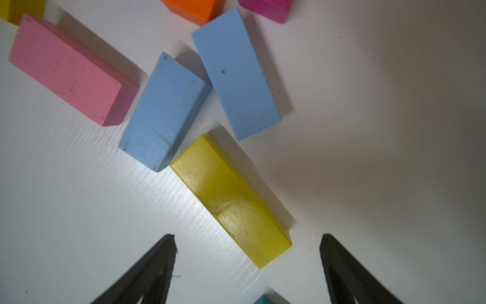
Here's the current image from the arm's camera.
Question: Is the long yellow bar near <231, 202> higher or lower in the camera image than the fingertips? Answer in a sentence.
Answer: In the camera image, the long yellow bar near <231, 202> appears higher than the fingertips.

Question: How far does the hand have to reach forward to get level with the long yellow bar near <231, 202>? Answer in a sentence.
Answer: The long yellow bar near <231, 202> lies ahead of the gripper tips, along the gripper axis, by 2.2 cm.

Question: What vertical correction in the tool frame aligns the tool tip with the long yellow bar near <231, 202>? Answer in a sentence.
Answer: According to the wrist camera, the long yellow bar near <231, 202> sits relative to the claw's center line at 1.0 cm up.

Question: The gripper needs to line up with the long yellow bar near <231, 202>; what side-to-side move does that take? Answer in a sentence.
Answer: Taken left-right from the claw, the long yellow bar near <231, 202> is located 0.9 cm left.

